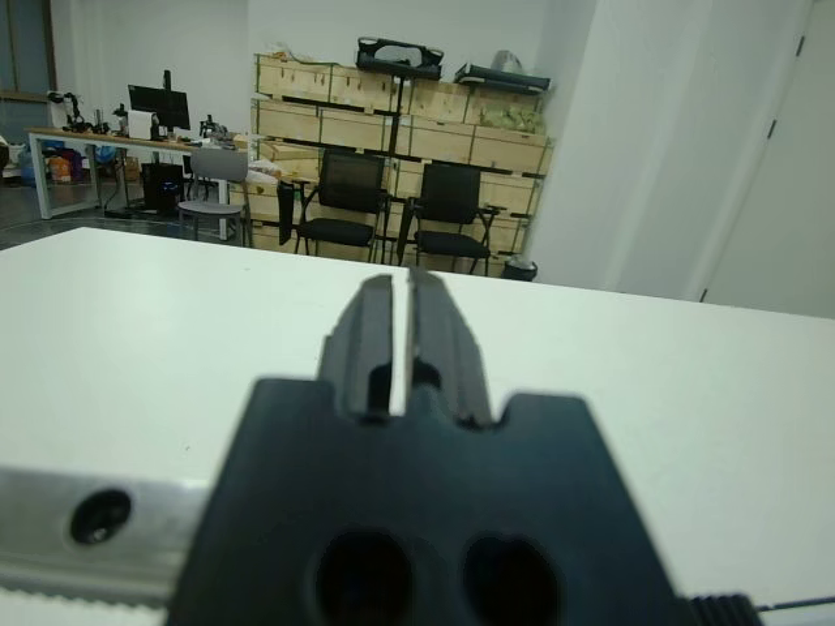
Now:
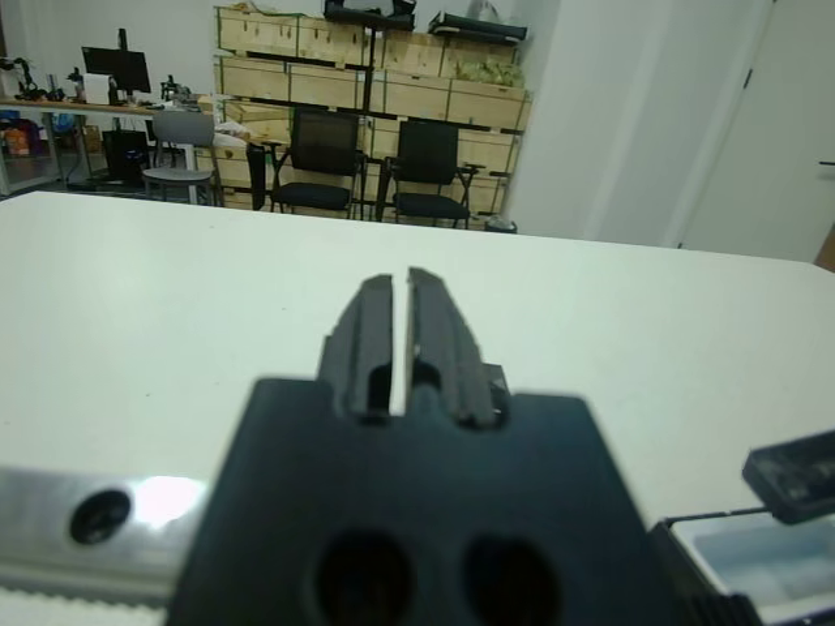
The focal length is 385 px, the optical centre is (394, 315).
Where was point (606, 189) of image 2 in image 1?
[627, 234]
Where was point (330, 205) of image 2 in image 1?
[353, 241]
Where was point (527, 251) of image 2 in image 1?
[554, 303]
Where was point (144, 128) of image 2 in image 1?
[181, 162]
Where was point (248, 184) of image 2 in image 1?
[276, 218]
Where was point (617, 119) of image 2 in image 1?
[639, 166]
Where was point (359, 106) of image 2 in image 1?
[385, 148]
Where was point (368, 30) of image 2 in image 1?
[397, 79]
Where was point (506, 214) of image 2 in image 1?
[527, 254]
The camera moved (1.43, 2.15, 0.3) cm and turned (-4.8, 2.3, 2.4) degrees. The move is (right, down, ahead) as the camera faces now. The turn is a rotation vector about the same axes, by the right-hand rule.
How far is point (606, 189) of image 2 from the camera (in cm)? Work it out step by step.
Match in image 1: (627, 234)
Lens distortion: small
Corrected for the turn = (627, 234) rotated by (4.8, -2.3, -2.4) degrees = (607, 192)
Disparity in y = 192 − 189 = 3 px, too small to triangulate
Estimated depth ≈ 273.0 cm
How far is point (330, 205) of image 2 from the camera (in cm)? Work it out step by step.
Match in image 1: (353, 241)
Lens distortion: small
Corrected for the turn = (353, 241) rotated by (4.8, -2.3, -2.4) degrees = (332, 209)
Disparity in y = 209 − 205 = 4 px, too small to triangulate
Estimated depth ≈ 241.6 cm
